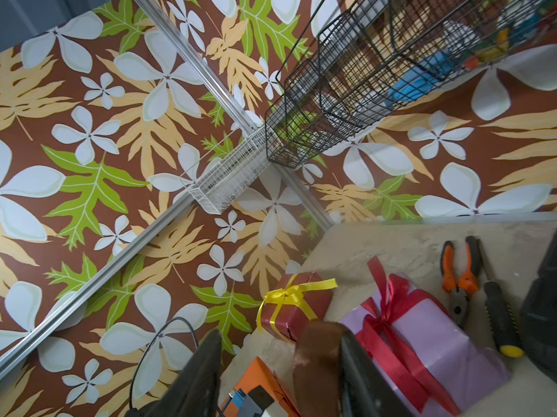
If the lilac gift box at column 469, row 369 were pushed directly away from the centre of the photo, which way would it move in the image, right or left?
right
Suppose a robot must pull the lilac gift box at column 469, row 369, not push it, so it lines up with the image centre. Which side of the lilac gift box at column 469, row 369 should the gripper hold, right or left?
left
